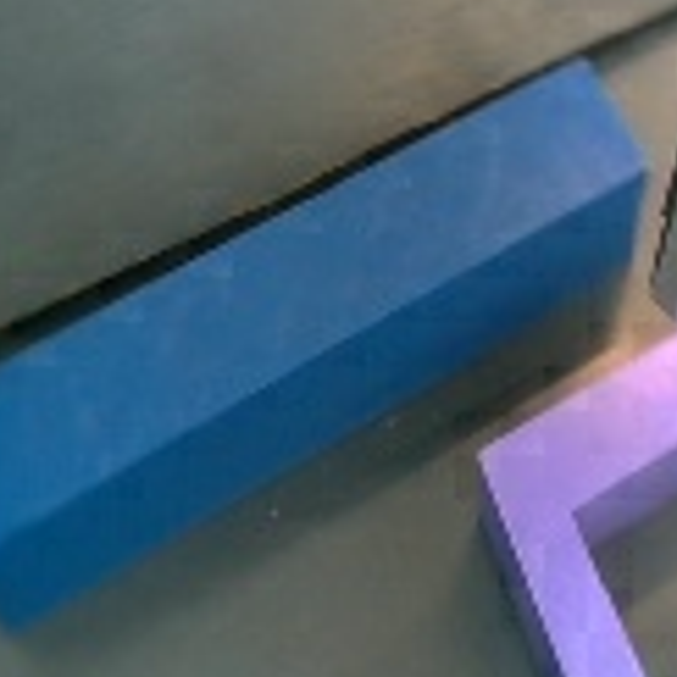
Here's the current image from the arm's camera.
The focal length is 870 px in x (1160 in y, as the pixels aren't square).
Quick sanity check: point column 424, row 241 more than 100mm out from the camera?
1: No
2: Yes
2
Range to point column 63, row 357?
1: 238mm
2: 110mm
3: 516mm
1
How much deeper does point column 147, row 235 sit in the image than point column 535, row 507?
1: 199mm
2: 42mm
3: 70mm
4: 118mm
3
